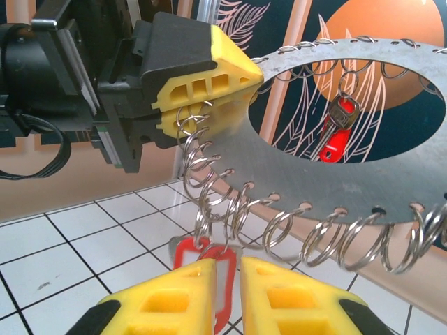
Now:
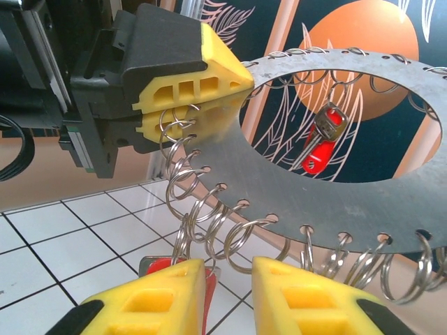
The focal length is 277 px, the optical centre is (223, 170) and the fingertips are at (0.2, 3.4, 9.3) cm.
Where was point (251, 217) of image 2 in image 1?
[255, 197]
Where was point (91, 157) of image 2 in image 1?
[119, 154]
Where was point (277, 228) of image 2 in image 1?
[279, 206]
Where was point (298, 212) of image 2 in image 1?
[299, 191]
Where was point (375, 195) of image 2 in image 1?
[372, 173]
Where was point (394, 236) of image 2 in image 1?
[388, 209]
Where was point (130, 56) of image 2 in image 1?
[148, 60]
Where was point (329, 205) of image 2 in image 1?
[328, 184]
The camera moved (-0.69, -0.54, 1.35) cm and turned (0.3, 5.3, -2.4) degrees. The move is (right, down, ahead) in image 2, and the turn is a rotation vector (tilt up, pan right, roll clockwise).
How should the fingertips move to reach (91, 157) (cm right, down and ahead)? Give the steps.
Same point in image 1: (119, 154)
Lens distortion: small
Without the rotation = (119, 154) rotated by (-0.3, -5.3, 2.4) degrees = (89, 150)
Disparity in y = 150 − 157 = -7 px, too small to triangulate
Depth by eye ≈ 14.5 cm
Right of the camera = (x − centre x) × depth ÷ focal length = (91 − 223) × 14.5 ÷ 277 = -6.9 cm
Down from the camera = (y − centre y) × depth ÷ focal length = (157 − 170) × 14.5 ÷ 277 = -0.7 cm
Offset = (right, down, depth) − fingertips = (-6.9, -0.7, 14.5) − (0.2, 3.4, 9.3) = (-7.1, -4.1, 5.2) cm
Between the fingers? no
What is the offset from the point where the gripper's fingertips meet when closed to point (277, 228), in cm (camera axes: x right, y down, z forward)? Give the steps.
Same point in image 1: (279, 206)
Lens distortion: small
Without the rotation = (279, 206) rotated by (-0.3, -5.3, 2.4) degrees = (251, 209)
Disparity in x = 251 − 277 = -26 px
Pixels from centre = 251 − 223 = 28 px
Depth = (focal length × move right − pixels from centre × move ahead) ÷ disparity = (277 × (-0.69) − 28 × 1.35) ÷ (-26) = (-191.13 − 37.8) ÷ (-26) = -228.93 ÷ (-26) = 8.8 cm
Right of the camera = (x − centre x) × depth ÷ focal length = (277 − 223) × 8.8 ÷ 277 = 1.7 cm
Down from the camera = (y − centre y) × depth ÷ focal length = (228 − 170) × 8.8 ÷ 277 = 1.8 cm
Offset = (right, down, depth) − fingertips = (1.7, 1.8, 8.8) − (0.2, 3.4, 9.3) = (1.5, -1.6, -0.5) cm
Between the fingers? maybe
